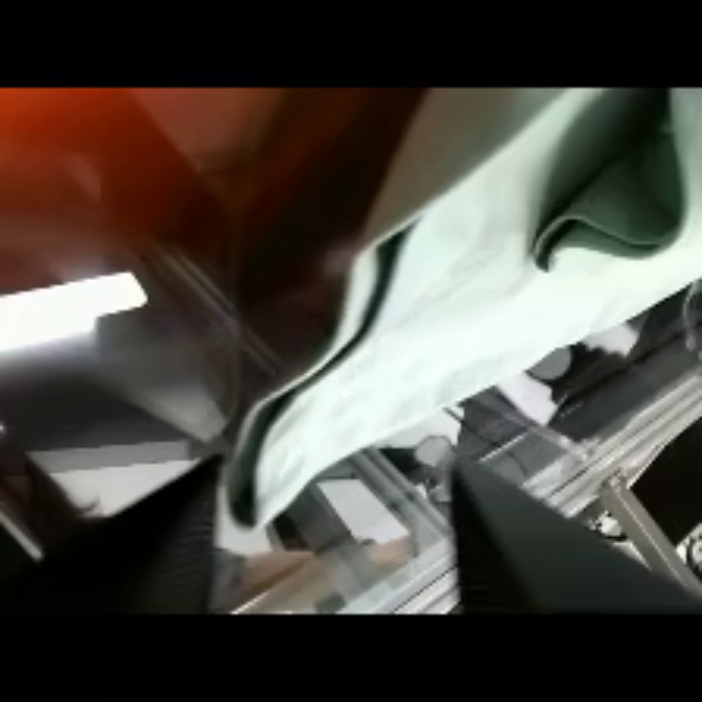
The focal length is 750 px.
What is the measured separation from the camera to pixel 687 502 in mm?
740

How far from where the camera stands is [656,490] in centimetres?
76.4

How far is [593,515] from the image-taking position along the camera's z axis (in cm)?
64.9

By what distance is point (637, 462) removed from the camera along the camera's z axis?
2.189ft

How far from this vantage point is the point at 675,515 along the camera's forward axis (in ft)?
2.46
